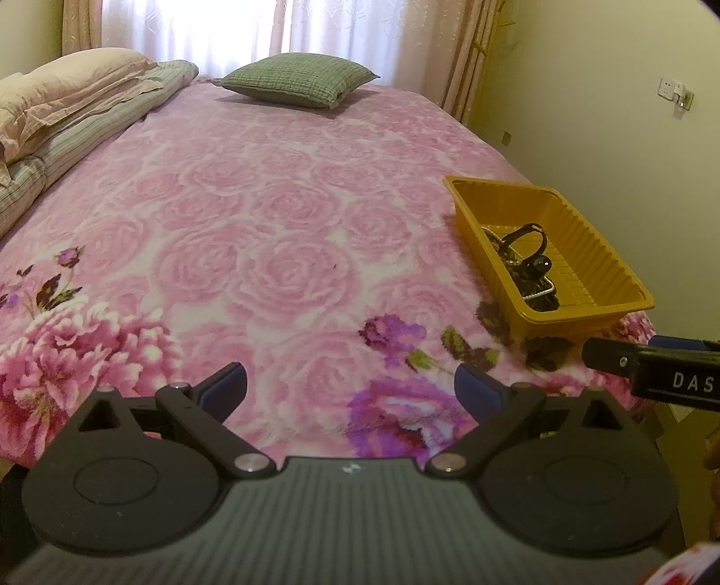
Q: the depth at the spot at pixel column 302, row 212? Answer in a sentence.
A: Looking through the camera, the spot at pixel column 302, row 212 is about 43.0 cm away.
Q: depth from camera for the spot at pixel column 294, row 145
Answer in a sentence.
A: The picture puts the spot at pixel column 294, row 145 at a depth of 63.7 cm.
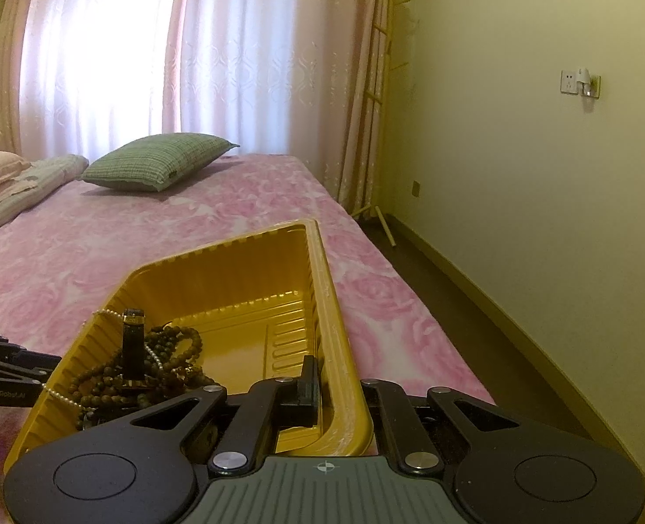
Q: the depth at the spot at pixel column 347, row 127? Answer in a sentence.
A: Looking through the camera, the spot at pixel column 347, row 127 is about 187.3 cm away.
Q: depth from camera for the spot at pixel column 96, row 168
Answer in a sentence.
A: The picture puts the spot at pixel column 96, row 168 at a depth of 83.7 cm.
